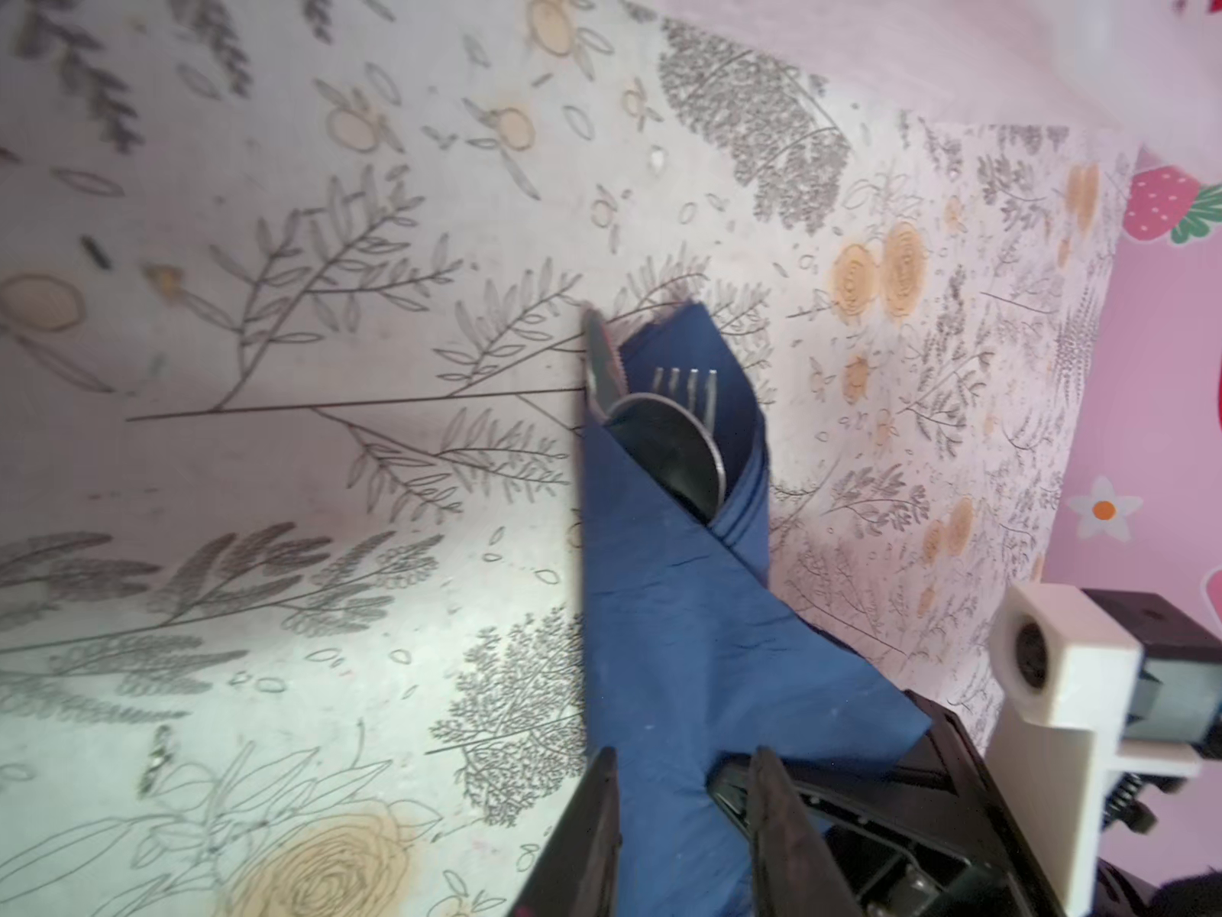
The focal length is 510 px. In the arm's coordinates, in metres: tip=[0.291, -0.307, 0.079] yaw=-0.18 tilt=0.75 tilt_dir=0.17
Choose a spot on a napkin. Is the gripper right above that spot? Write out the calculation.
Napkin: pixel (716, 676)
Going straight down, the gripper lands at: (518, 628)
Gap right in the image ≈ 0.050 m
Gap up in the image ≈ -0.021 m
Image right, in the arm's axes = (cos(yaw), sin(yaw)) = (cos(-0.18), sin(-0.18)) = (0.984, -0.179)
Image up, in the arm's axes = (-sin(yaw), cos(yaw)) = (0.179, 0.984)
Move = gap right * image right + gap up * image up = 0.050 * (0.984, -0.179) + (-0.021) * (0.179, 0.984) = (0.045, -0.030) m
Target = tip + move = (0.291, -0.307) + (0.045, -0.030) = (0.336, -0.337) m
Distance to move = sqrt(0.045^2 + (-0.030)^2) = 0.054 m
Lined up (within 0.02 m)? 0.054 >= 0.02, so no
